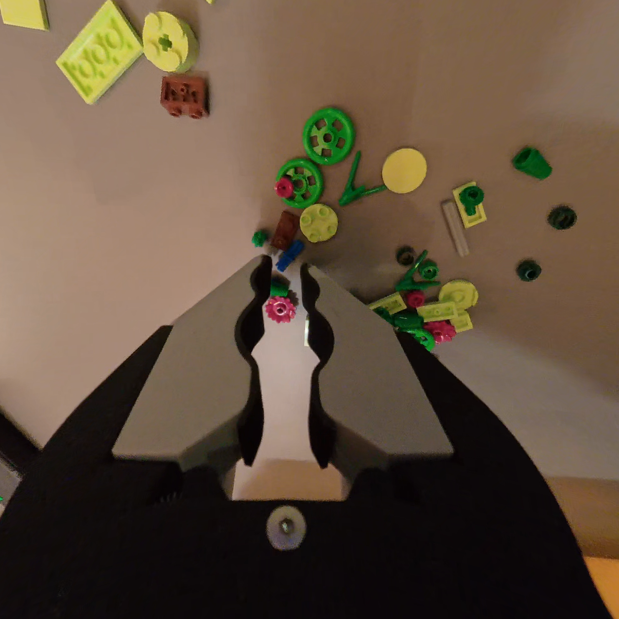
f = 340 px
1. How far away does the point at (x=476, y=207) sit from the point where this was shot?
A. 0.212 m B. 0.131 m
B. 0.131 m
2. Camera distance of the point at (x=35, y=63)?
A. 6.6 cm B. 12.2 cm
B. 12.2 cm
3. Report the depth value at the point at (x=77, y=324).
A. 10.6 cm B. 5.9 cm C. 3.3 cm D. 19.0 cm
D. 19.0 cm
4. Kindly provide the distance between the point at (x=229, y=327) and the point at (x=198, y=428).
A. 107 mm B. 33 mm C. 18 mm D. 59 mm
B. 33 mm
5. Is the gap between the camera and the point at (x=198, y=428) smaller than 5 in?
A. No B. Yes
B. Yes
